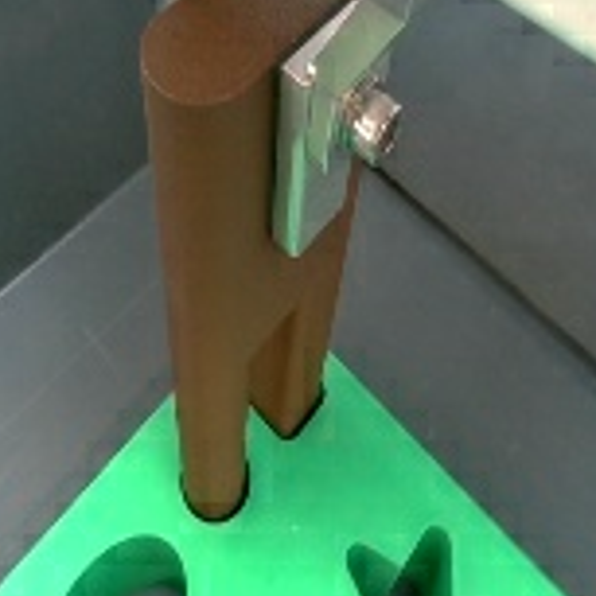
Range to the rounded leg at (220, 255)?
133 mm
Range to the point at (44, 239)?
327 mm
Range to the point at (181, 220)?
126 mm
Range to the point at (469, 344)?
326 mm
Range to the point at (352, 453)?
241 mm
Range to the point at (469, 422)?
306 mm
